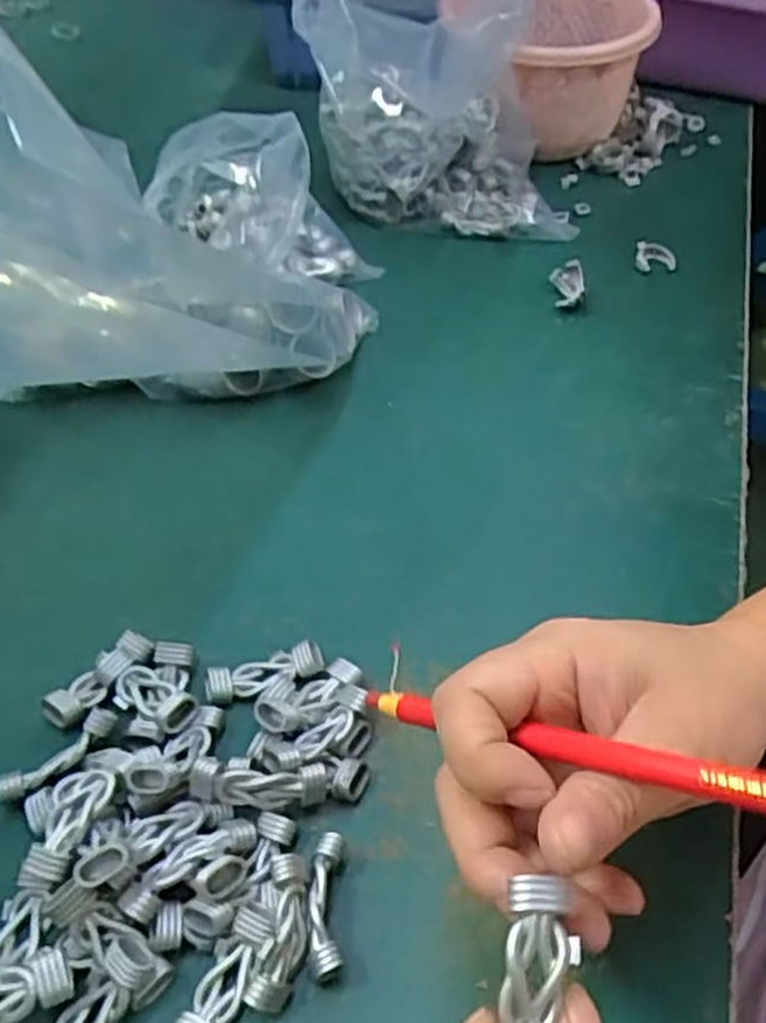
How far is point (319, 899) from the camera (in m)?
0.276
